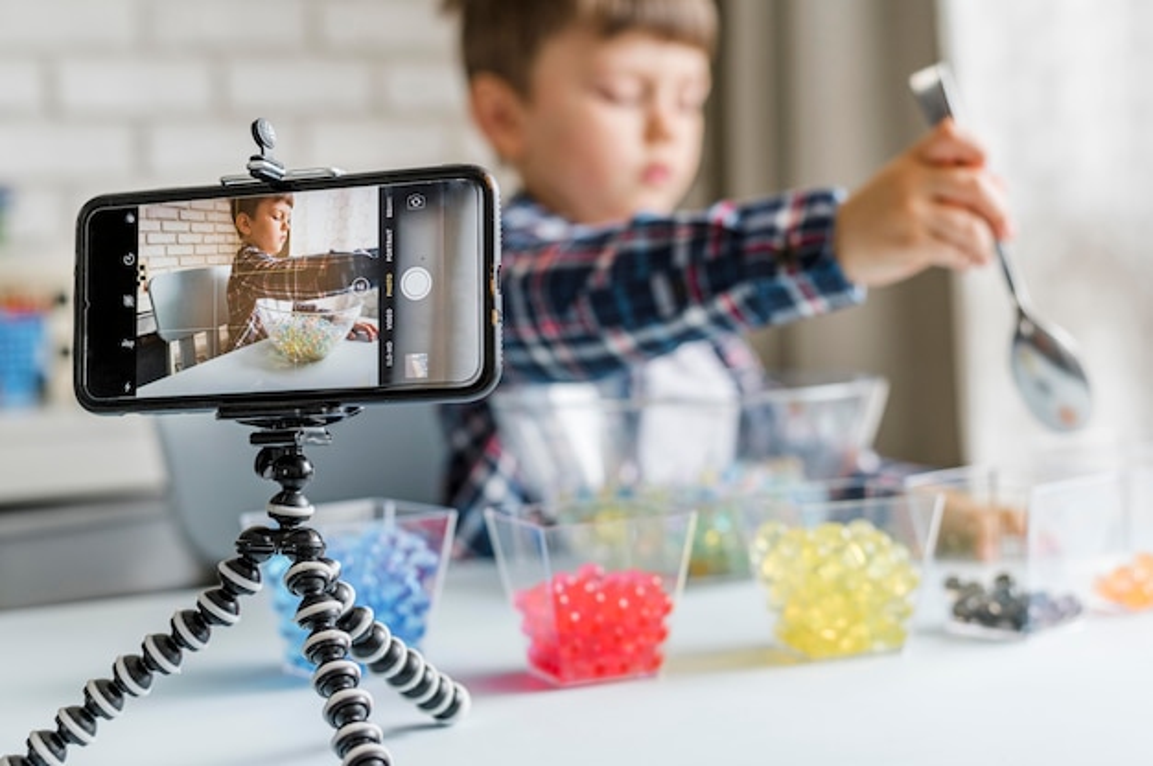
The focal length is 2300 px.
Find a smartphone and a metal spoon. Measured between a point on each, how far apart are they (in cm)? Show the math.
Smartphone: pixel (291, 291), depth ~ 79.4 cm
Metal spoon: pixel (1030, 337), depth ~ 117.1 cm
Difference across the image ~ 33.0 cm
Depth difference = 117.1 - 79.4 = 37.7 cm
Distance = sqrt(difference across the image**2 + depth difference**2) = sqrt(33.0**2 + 37.7**2) = 50.1 cm
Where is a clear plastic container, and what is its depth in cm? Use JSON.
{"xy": [689, 446], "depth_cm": 124.8}
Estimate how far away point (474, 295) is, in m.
0.79
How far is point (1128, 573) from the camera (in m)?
1.03
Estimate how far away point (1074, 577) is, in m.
1.02
